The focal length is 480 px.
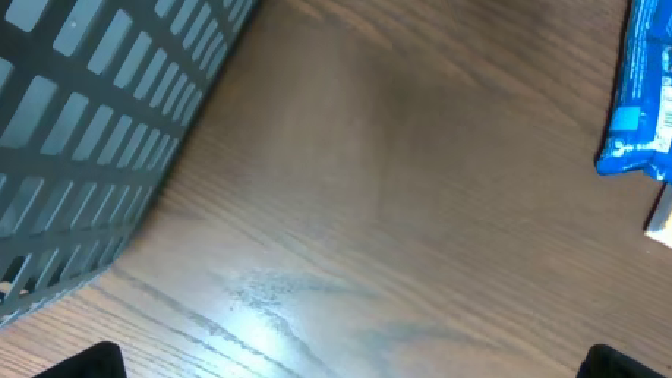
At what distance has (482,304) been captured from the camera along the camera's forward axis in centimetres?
36.7

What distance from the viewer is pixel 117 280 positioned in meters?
0.37

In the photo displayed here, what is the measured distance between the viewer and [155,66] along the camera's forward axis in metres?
0.24

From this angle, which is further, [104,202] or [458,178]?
[458,178]

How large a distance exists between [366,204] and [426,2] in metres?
0.17

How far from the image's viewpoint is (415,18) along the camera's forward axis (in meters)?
0.38

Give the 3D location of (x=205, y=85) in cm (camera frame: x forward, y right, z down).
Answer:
(34.5, -9.3, -7.4)

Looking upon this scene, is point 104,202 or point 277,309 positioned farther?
point 277,309

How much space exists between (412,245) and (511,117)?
0.422ft

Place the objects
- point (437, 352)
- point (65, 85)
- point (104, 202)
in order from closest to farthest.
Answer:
1. point (65, 85)
2. point (104, 202)
3. point (437, 352)

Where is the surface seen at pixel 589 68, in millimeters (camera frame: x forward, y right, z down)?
(377, 203, -97)

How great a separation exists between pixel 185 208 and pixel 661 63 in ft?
1.23

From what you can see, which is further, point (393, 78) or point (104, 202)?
point (393, 78)

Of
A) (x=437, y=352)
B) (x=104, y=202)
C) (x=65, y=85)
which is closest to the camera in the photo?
(x=65, y=85)

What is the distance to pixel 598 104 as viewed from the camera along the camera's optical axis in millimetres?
375

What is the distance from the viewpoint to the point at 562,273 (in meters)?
0.37

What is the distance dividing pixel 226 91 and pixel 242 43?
4.1cm

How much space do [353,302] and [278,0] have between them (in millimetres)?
247

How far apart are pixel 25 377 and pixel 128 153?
9.16 inches

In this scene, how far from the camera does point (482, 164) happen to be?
37.4 centimetres

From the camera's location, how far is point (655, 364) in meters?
0.36

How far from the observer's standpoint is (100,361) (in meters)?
0.09

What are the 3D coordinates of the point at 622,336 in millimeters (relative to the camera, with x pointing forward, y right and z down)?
(362, 226, 116)
